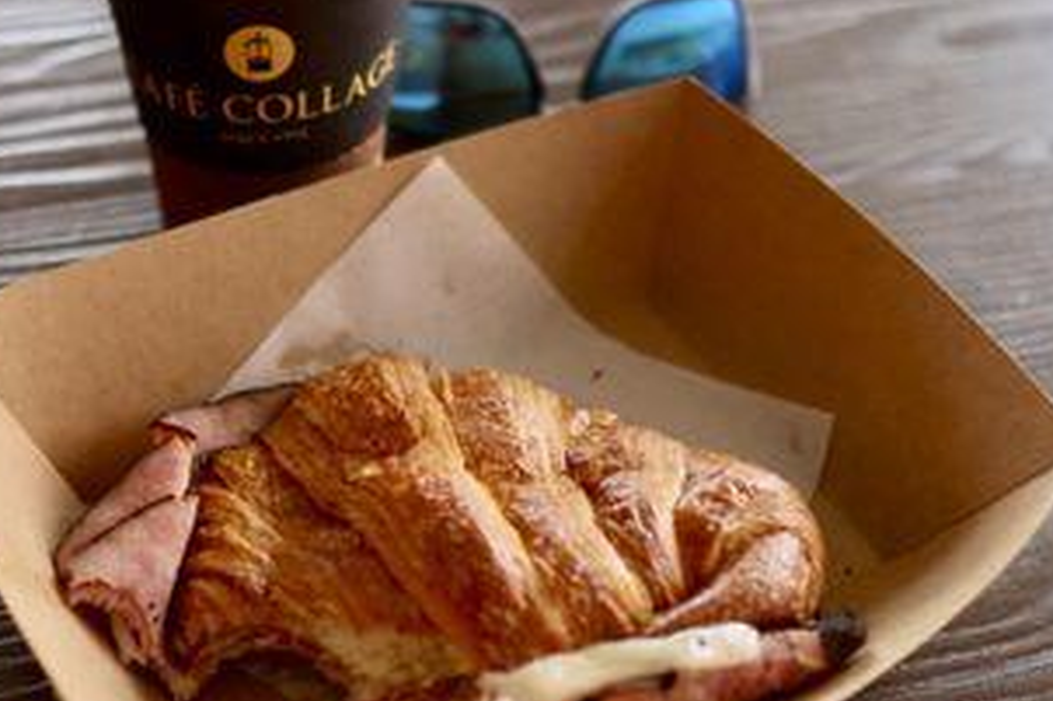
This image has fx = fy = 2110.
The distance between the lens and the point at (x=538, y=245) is 0.564 m.
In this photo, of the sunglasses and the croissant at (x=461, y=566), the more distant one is the sunglasses.
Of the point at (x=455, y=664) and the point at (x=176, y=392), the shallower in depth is the point at (x=455, y=664).
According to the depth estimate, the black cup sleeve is 0.524 m from the camera.
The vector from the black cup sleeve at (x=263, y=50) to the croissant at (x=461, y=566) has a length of 0.147 m.
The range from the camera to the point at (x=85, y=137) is 0.645 m.
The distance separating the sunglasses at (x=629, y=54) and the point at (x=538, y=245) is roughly 0.104 m.
